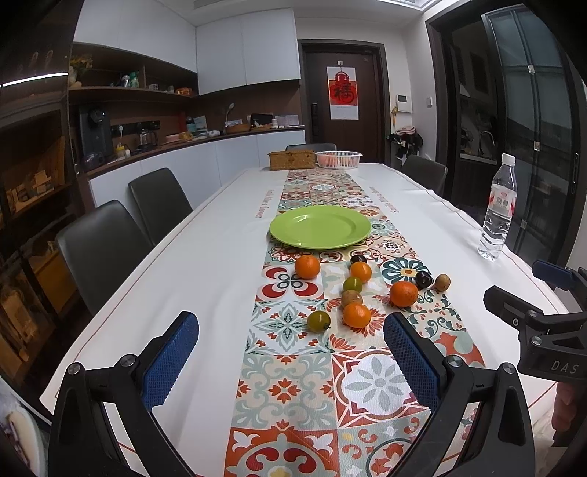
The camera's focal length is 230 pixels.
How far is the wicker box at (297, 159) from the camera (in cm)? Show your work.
Physical size ≈ 24.8 cm
Edges: (269, 161), (315, 158)
Size in the image = sqrt((315 - 269)^2 + (161 - 158)^2) = 46 px
Depth = focal length * physical size / size in the image = 230 * 24.8 / 46 = 124.0 cm
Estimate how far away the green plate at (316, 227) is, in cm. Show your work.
Physical size ≈ 21.2 cm
Edges: (269, 227), (370, 227)
Size in the image = 370 - 269 = 101 px
Depth = focal length * physical size / size in the image = 230 * 21.2 / 101 = 48.3 cm
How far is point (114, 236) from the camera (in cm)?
65.9
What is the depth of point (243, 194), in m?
0.814
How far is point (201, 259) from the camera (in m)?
0.425
